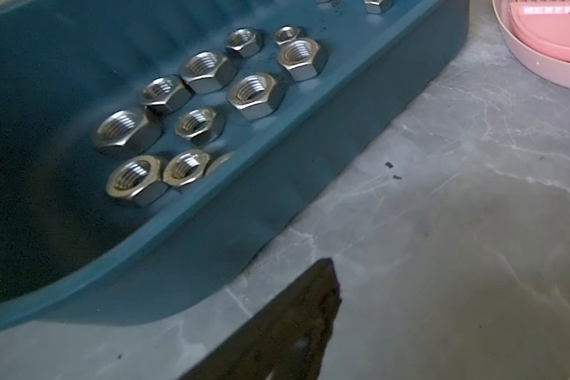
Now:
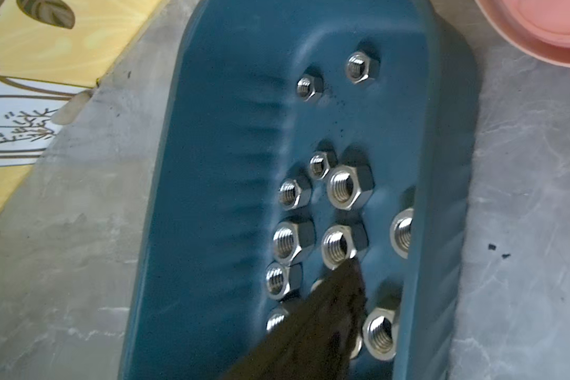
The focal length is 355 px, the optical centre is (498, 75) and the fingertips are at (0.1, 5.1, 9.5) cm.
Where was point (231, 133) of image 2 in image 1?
out of view
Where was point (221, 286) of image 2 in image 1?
[108, 56]
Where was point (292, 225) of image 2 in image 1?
[222, 58]
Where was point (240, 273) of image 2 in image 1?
[131, 63]
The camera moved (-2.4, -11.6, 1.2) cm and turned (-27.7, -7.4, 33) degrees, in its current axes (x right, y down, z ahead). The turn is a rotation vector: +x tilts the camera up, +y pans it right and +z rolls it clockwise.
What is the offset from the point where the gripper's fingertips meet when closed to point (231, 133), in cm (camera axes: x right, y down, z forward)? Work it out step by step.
In image 1: out of view, so can't triangulate
Depth by eye ≈ 21.9 cm
Right of the camera ≈ -16.6 cm
Down from the camera ≈ 3.4 cm
Offset = (right, down, depth) − fingertips = (-16.6, 3.4, 21.9) − (0.1, 5.1, 9.5) = (-16.7, -1.7, 12.4) cm
Between the fingers? no
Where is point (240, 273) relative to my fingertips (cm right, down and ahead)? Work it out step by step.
In image 1: (131, 63)
Lens distortion: small, but non-square pixels can throw off triangulation
Depth by eye ≈ 22.8 cm
Right of the camera ≈ -16.7 cm
Down from the camera ≈ 11.9 cm
Offset = (right, down, depth) − fingertips = (-16.7, 11.9, 22.8) − (0.1, 5.1, 9.5) = (-16.8, 6.8, 13.3) cm
Between the fingers? no
